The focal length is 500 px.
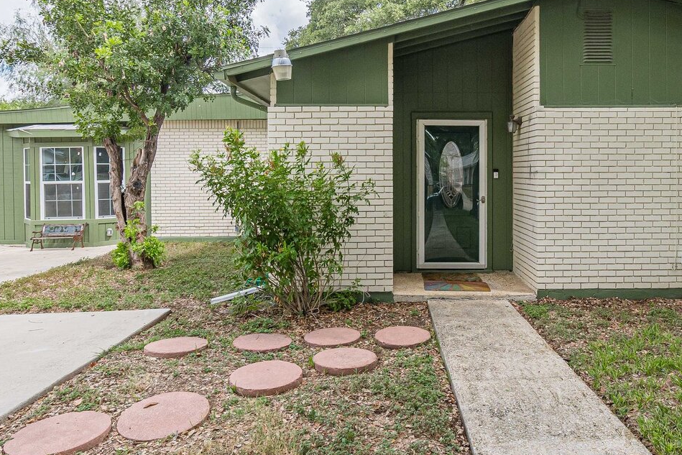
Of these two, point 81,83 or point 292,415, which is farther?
point 81,83

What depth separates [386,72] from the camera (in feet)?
17.4

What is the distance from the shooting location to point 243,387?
11.6 ft

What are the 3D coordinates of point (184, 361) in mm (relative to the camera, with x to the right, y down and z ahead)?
(-1173, 1009, 4212)

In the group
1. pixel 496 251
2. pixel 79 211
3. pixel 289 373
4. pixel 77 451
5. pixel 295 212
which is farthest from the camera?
pixel 79 211

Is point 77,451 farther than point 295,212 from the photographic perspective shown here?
No

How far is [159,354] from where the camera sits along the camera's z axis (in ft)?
14.3

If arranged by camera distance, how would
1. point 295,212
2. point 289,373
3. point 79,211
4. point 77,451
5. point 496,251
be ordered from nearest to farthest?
point 77,451 → point 289,373 → point 295,212 → point 496,251 → point 79,211

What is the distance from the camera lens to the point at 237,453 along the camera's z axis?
279cm

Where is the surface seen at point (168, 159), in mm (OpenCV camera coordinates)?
(-3589, -1507, 11105)

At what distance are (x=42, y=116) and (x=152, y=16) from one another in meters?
6.00

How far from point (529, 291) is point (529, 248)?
20.2 inches

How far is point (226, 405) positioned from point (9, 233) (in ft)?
34.9

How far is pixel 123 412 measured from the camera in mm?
3342

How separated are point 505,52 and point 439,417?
5.03 meters

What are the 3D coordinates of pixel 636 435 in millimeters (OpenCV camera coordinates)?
(1634, 1135, 2712)

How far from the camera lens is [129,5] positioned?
739cm

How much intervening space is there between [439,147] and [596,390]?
12.7 feet

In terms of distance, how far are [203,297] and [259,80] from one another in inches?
102

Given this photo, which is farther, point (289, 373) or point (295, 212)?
point (295, 212)

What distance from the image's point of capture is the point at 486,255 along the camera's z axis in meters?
6.61

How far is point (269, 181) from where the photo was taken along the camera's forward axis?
4.77 m

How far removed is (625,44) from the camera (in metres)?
5.05
